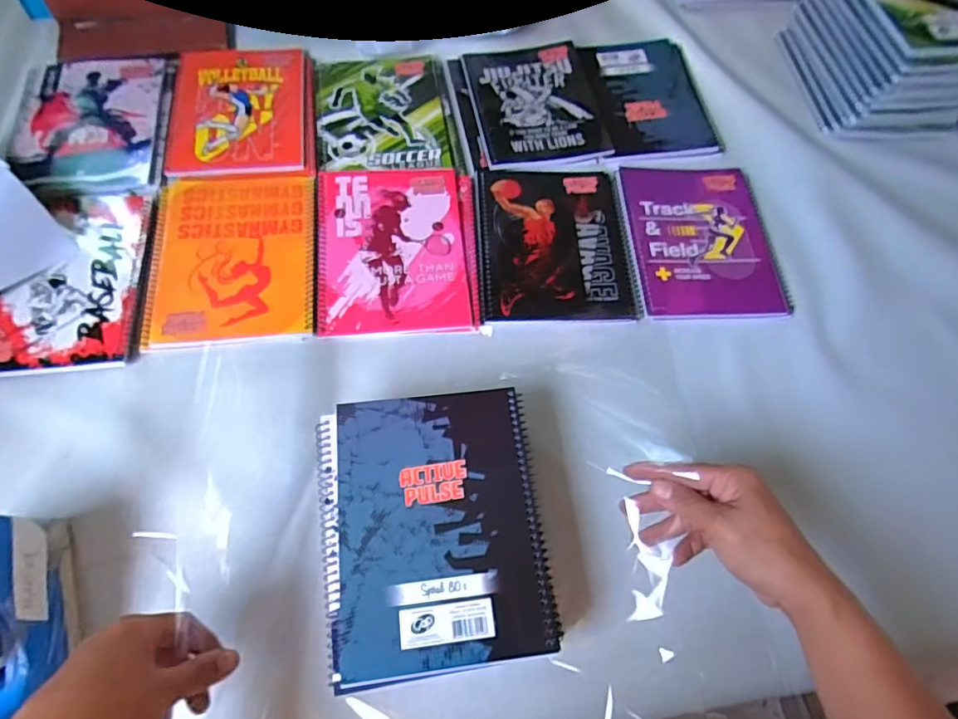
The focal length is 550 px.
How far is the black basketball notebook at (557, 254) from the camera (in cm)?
58.2
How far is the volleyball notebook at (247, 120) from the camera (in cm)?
64.1
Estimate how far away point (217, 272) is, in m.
0.55
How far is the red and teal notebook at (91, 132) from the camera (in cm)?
62.0
